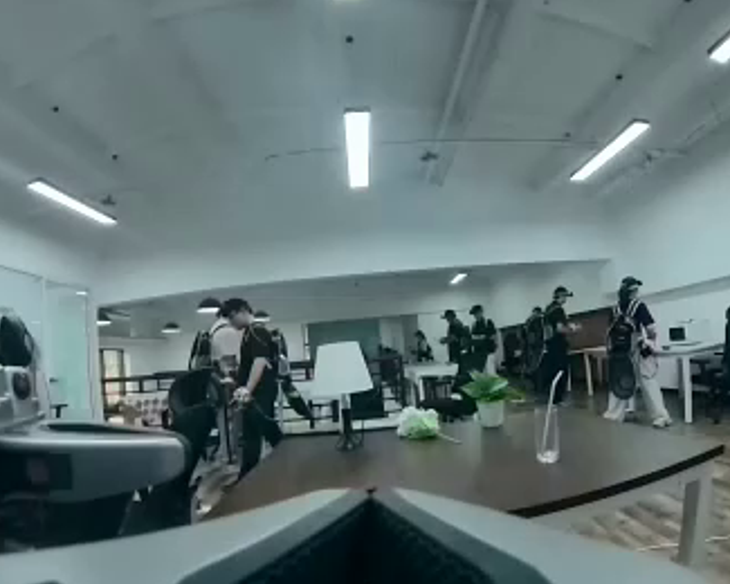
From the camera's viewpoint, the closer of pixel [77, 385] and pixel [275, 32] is pixel [275, 32].
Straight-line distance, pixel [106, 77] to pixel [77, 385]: 404 centimetres.
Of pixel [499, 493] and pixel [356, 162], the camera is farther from pixel [356, 162].
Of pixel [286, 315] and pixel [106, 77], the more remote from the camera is pixel [286, 315].
